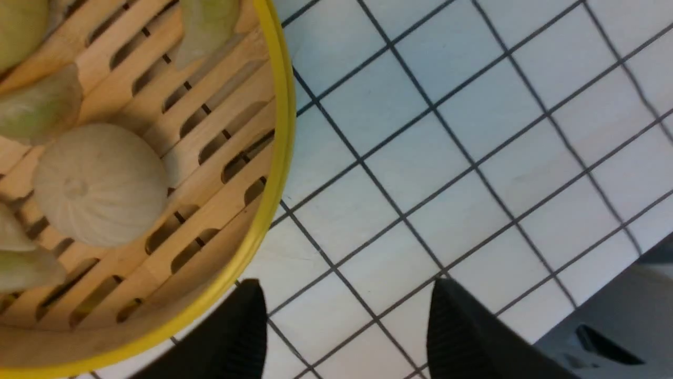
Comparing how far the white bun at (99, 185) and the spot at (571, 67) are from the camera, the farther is the spot at (571, 67).
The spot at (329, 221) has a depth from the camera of 0.252 metres.
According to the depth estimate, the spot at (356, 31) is 0.235 metres from the camera.
